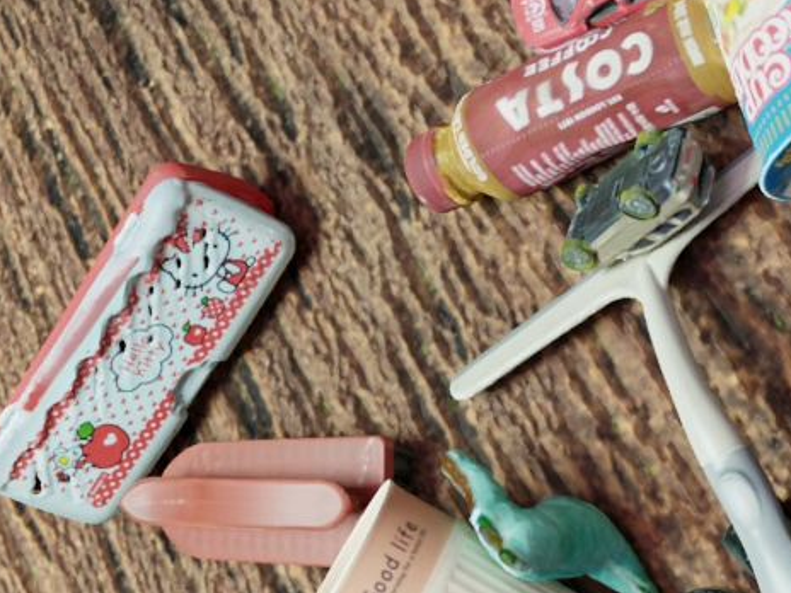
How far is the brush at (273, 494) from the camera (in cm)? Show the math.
Opposite edges: (122, 498), (371, 498)
Real span across the view ≈ 12.2 cm
Span in pixels = 371 − 122 = 249 px
Focal length ≈ 1560 px
Depth = focal length × real span / span in pixels = 1560 × 12.2 / 249 = 76.4 cm
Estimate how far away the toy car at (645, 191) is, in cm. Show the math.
Opposite edges: (562, 266), (702, 147)
Real span across the view ≈ 8.1 cm
Span in pixels = √((702 − 562)² + (266 − 147)²) = 184 px
Depth = focal length × real span / span in pixels = 1560 × 8.1 / 184 = 68.7 cm
